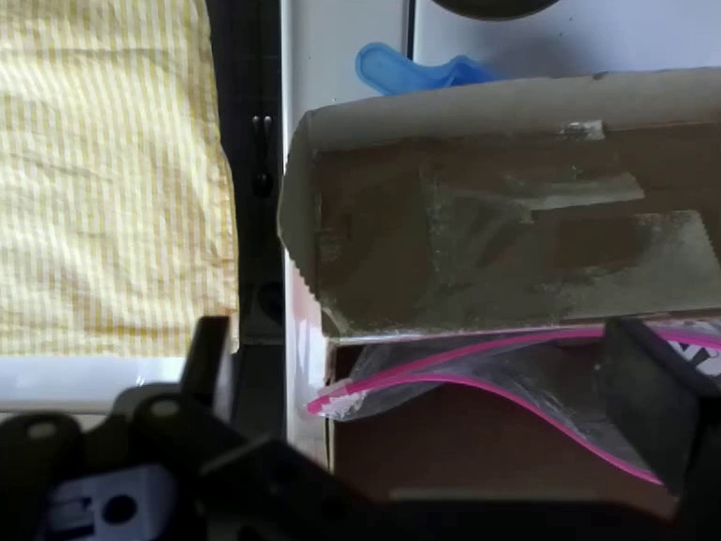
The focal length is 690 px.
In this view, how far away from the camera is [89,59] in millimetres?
320

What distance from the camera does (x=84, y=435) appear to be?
108 millimetres

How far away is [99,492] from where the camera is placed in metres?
0.106

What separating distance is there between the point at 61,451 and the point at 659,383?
111 mm

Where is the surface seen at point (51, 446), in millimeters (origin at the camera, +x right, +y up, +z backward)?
(-46, -26, -98)

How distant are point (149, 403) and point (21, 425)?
0.020m

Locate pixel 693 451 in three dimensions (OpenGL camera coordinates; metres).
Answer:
(0.060, -0.033, -0.132)

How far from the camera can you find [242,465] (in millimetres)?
92

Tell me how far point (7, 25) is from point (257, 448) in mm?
301

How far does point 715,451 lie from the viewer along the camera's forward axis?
4.05 inches

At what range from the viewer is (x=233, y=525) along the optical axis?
0.300ft

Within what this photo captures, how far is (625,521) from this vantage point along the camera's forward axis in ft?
0.316

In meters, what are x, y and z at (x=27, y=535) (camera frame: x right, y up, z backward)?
(-0.041, -0.033, -0.081)

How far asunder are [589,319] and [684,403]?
81 mm

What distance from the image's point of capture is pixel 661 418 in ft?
0.461

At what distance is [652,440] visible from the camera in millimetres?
143

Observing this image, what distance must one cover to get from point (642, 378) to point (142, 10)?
0.274 m
